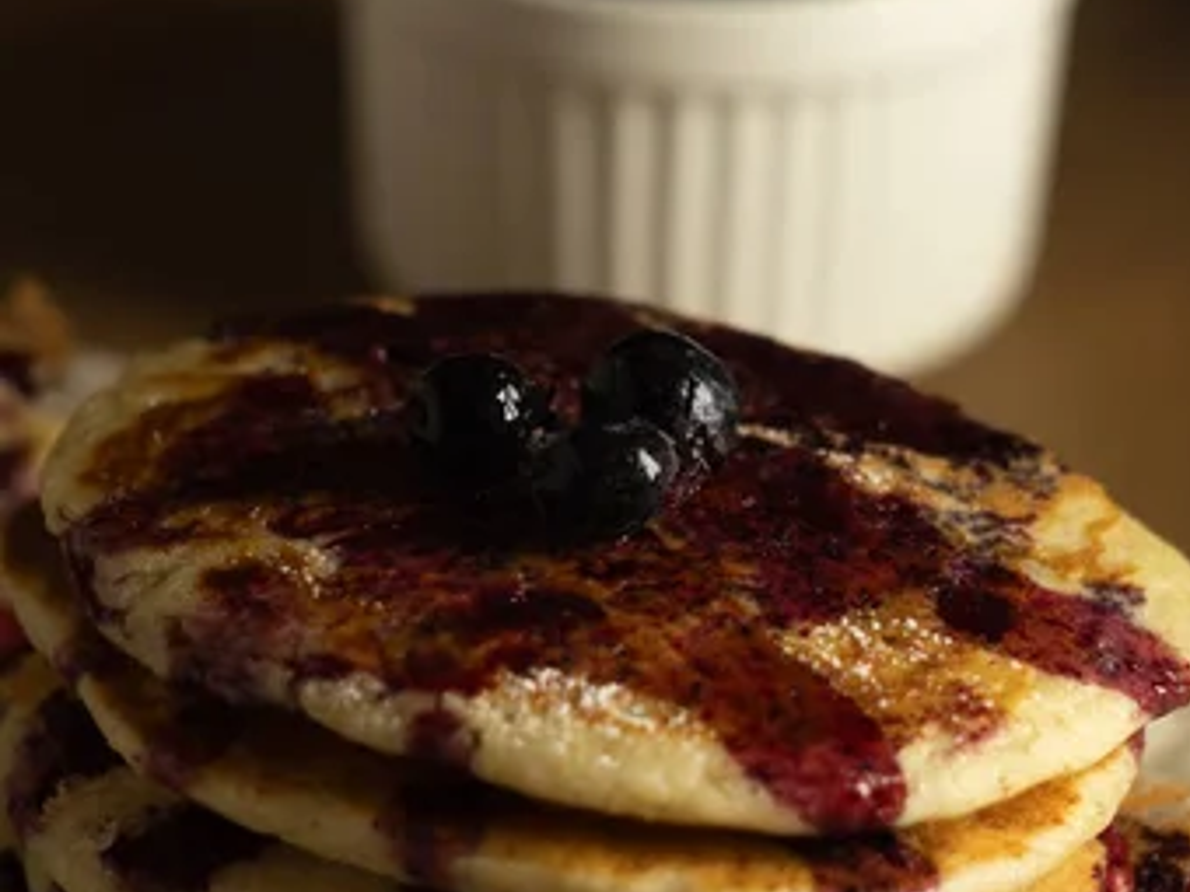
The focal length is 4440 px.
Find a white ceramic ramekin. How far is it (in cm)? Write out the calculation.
Position in the image: (708, 85)
Edges: (344, 22), (1051, 120)
Size in pixels = √((1051 − 344)² + (120 − 22)²) = 714 px
Real size ≈ 8.6 cm
Depth = focal length × real size / size in pixels = 4440 × 8.6 / 714 = 53.5 cm
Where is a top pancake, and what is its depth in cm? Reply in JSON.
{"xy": [663, 634], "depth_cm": 36.5}
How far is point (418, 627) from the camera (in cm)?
36.1
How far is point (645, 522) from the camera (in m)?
0.374
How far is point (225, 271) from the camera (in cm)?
57.4
